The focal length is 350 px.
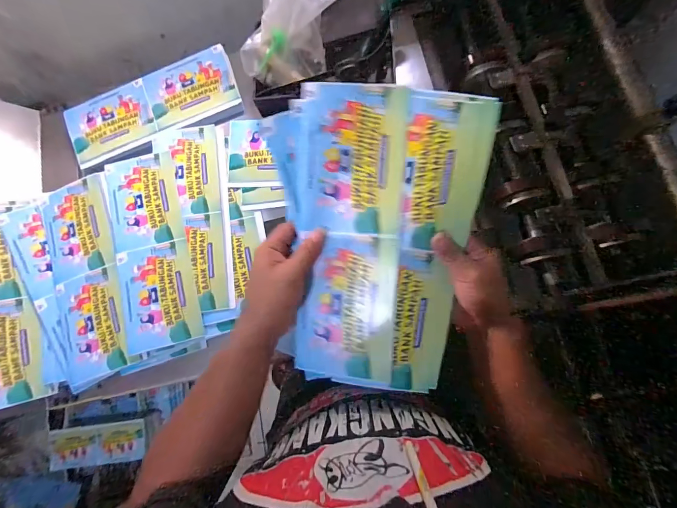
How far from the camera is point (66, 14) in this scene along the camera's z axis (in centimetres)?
73.3

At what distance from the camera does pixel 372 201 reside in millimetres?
365

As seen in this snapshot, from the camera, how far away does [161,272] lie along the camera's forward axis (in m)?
0.530

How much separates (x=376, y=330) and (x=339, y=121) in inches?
8.71

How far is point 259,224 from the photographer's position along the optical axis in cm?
57.0

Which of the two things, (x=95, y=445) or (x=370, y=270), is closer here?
(x=370, y=270)

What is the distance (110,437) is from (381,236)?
4.022 ft

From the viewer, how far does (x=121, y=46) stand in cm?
82.8

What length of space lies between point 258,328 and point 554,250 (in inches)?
17.27

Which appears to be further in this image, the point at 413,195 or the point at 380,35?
the point at 380,35

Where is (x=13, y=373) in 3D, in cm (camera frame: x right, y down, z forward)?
(-47.9, 17.6, 51.7)

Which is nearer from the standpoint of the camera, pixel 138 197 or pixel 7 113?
pixel 138 197

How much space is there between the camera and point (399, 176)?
0.359 m

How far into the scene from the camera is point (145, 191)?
1.819 feet

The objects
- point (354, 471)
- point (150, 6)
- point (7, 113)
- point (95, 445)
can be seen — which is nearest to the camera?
point (354, 471)

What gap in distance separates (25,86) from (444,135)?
0.981 meters

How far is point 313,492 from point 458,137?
0.337 meters

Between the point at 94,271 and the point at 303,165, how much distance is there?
0.384 metres

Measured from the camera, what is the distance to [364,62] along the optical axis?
0.549 metres

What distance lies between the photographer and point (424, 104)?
1.149 ft

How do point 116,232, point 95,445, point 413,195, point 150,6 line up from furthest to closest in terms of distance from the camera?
point 95,445 → point 150,6 → point 116,232 → point 413,195

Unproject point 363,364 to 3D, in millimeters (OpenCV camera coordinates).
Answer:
(27, 118, 374)

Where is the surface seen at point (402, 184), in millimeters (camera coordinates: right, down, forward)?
(66, -71, 358)
